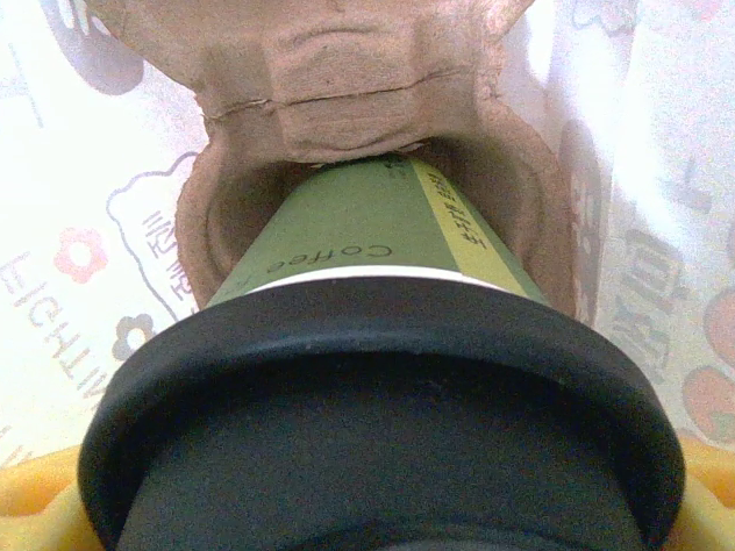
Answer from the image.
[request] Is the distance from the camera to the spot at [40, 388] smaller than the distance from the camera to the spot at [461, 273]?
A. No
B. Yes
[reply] A
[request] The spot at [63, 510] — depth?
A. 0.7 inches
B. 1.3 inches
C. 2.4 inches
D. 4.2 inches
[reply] C
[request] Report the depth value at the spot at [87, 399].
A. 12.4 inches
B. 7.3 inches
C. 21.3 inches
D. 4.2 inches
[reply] B
